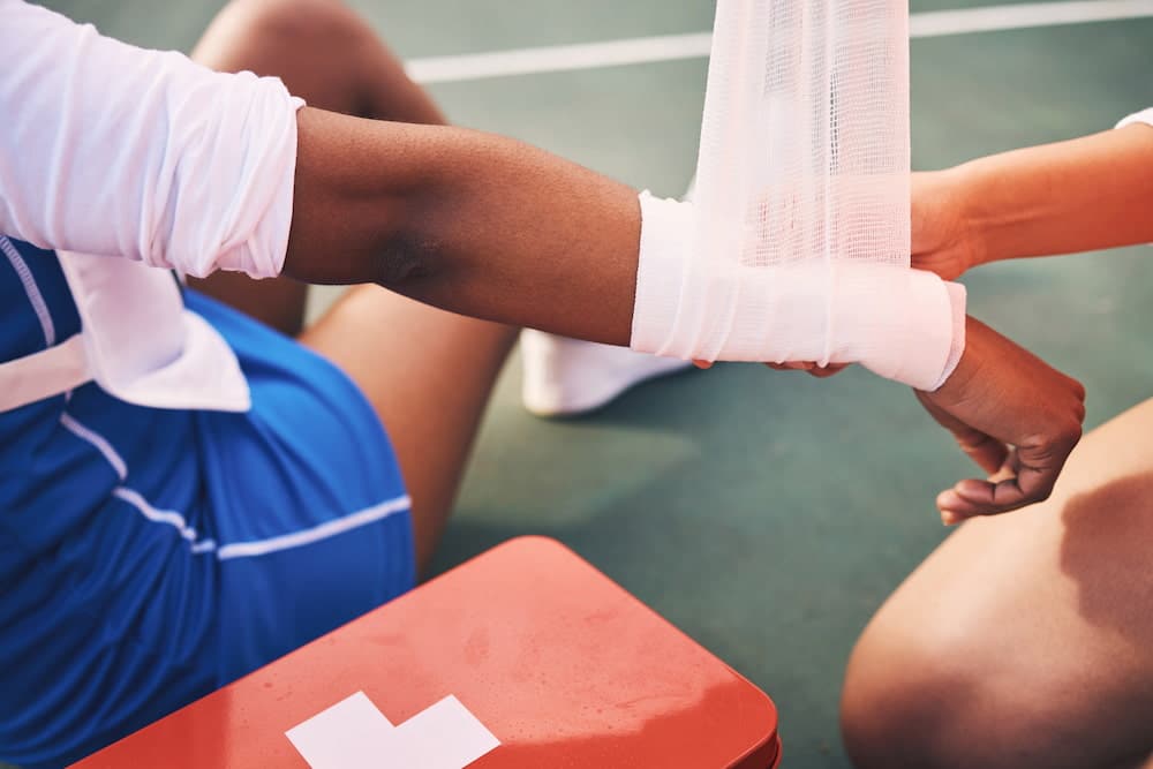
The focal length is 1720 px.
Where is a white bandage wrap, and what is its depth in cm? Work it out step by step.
Position in the image: (792, 308)
Opposite edges: (638, 283), (963, 338)
Apparent span = √((963 - 638)² + (338 - 283)²) = 330 px
Physical span ≈ 16.0 cm
Distance = focal length × physical span / apparent span = 1720 × 16.0 / 330 = 83.4 cm
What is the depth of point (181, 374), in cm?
97.0
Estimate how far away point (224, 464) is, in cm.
98.8
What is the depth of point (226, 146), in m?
0.760
